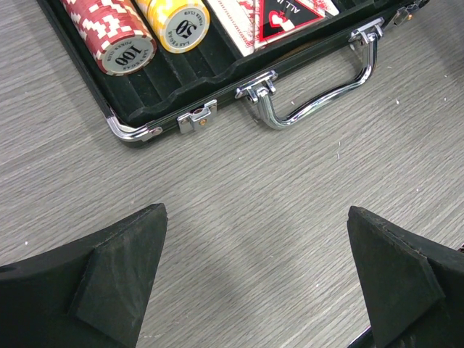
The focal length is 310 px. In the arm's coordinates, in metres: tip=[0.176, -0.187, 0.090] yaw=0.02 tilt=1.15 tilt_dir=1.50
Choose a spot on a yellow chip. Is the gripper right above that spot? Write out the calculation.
Yellow chip: at (177, 17)
Where the gripper would land: (236, 228)
Error right in the image ≈ -0.047 m
Error up in the image ≈ 0.131 m
Image right, in the arm's axes = (cos(yaw), sin(yaw)) = (cos(0.02), sin(0.02)) = (1.000, 0.020)
Image up, in the arm's axes = (-sin(yaw), cos(yaw)) = (-0.020, 1.000)
Move = error right × image right + error up × image up = -0.047 × (1.000, 0.020) + 0.131 × (-0.020, 1.000) = (-0.050, 0.130) m
Target = tip + move = (0.176, -0.187) + (-0.050, 0.130) = (0.126, -0.057) m
Length of the move = √((-0.050)² + 0.130²) = 0.139 m
Lined up (within 0.02 m)? 0.139 ≥ 0.02, so no
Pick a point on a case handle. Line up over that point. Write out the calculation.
Case handle: at (258, 88)
Where the gripper would land: (236, 228)
Error right in the image ≈ 0.009 m
Error up in the image ≈ 0.091 m
Image right, in the arm's axes = (cos(yaw), sin(yaw)) = (cos(0.02), sin(0.02)) = (1.000, 0.020)
Image up, in the arm's axes = (-sin(yaw), cos(yaw)) = (-0.020, 1.000)
Move = error right × image right + error up × image up = 0.009 × (1.000, 0.020) + 0.091 × (-0.020, 1.000) = (0.007, 0.091) m
Target = tip + move = (0.176, -0.187) + (0.007, 0.091) = (0.183, -0.096) m
Length of the move = √(0.007² + 0.091²) = 0.091 m
Lined up already (within 0.02 m)? 0.091 ≥ 0.02, so no
